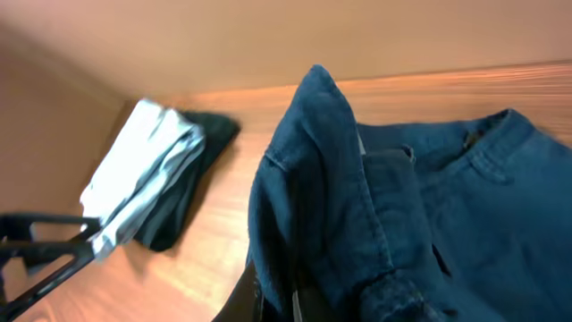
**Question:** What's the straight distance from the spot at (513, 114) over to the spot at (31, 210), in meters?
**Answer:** around 0.996 meters

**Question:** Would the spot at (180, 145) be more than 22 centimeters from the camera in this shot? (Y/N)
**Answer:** Y

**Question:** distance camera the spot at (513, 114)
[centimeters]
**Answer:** around 29.4 centimeters

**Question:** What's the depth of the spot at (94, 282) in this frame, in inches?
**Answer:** around 22.8 inches

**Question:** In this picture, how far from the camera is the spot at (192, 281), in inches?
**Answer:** around 17.4 inches

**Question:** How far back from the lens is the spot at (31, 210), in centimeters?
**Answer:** around 73.1 centimeters

